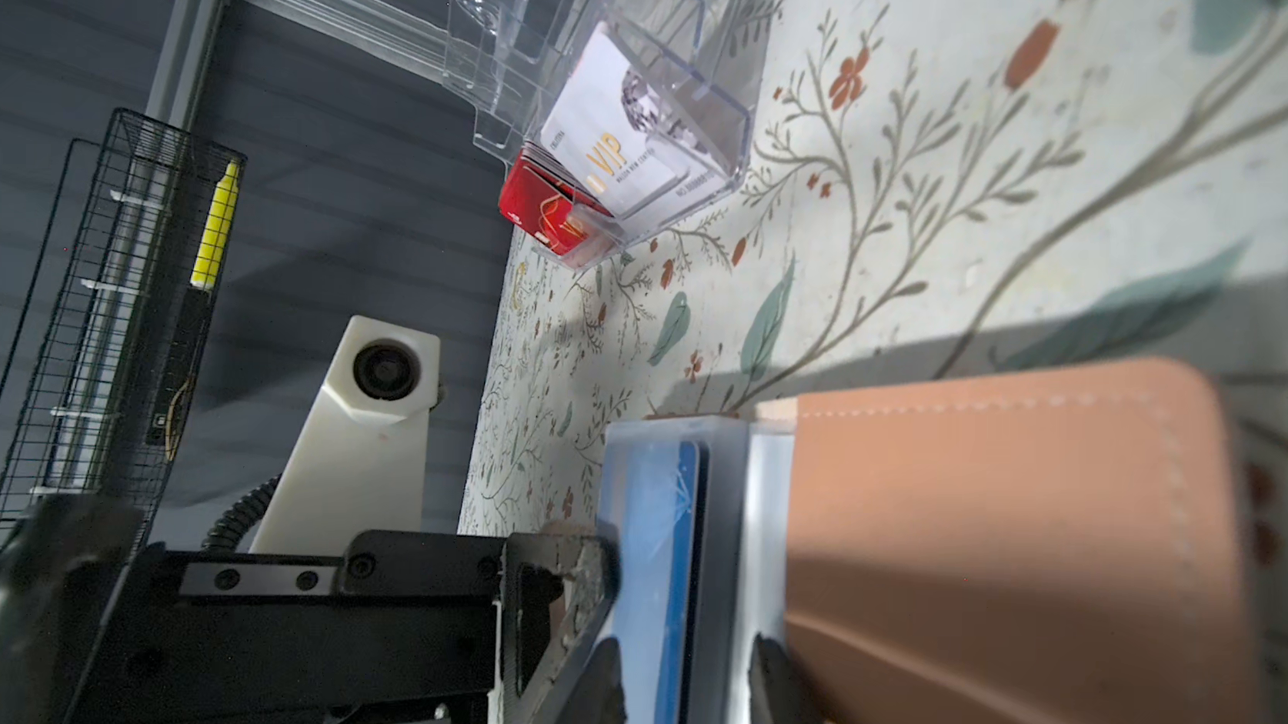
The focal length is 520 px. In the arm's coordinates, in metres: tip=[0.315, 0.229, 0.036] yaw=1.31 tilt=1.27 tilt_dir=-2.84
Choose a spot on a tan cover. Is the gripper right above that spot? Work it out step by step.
Tan cover: at (1020, 632)
Going straight down, the gripper lands at: (742, 667)
Gap right in the picture ≈ 0.057 m
Gap up in the picture ≈ 0.004 m
Picture right, in the arm's axes = (cos(yaw), sin(yaw)) = (cos(1.31), sin(1.31)) = (0.258, 0.966)
Picture up, in the arm's axes = (-sin(yaw), cos(yaw)) = (-0.966, 0.258)
Move = gap right · picture right + gap up · picture up = 0.057 · (0.258, 0.966) + 0.004 · (-0.966, 0.258) = (0.011, 0.056) m
Target = tip + move = (0.315, 0.229) + (0.011, 0.056) = (0.326, 0.285) m
Length of the move = √(0.011² + 0.056²) = 0.057 m
Lined up (within 0.02 m)? 0.057 ≥ 0.02, so no
